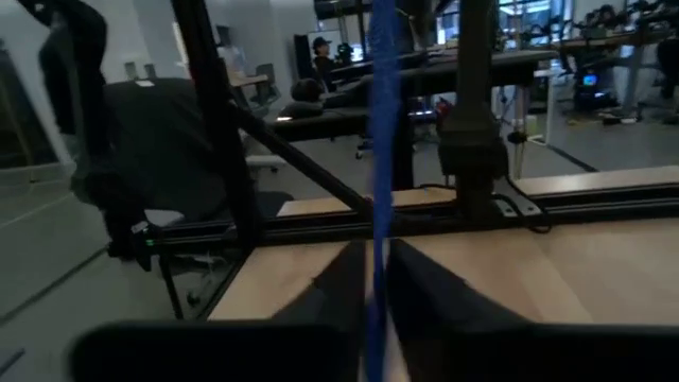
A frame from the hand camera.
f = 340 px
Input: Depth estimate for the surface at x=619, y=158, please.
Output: 282.6 centimetres
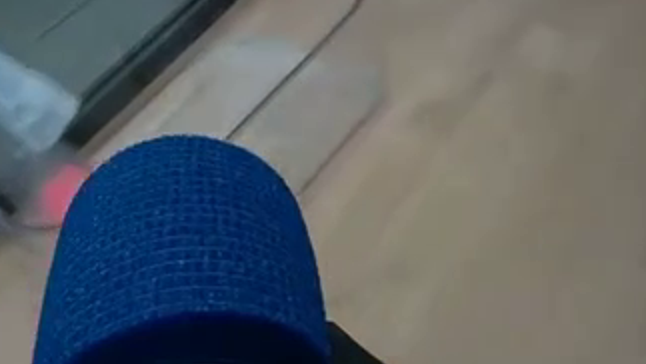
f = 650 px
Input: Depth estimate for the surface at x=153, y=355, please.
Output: 8.0 centimetres
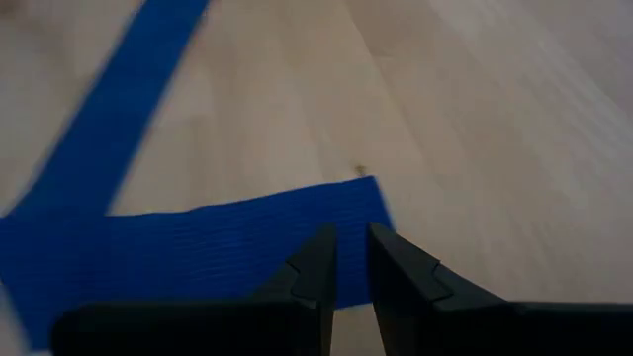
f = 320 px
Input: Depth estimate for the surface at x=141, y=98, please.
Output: 17.9 centimetres
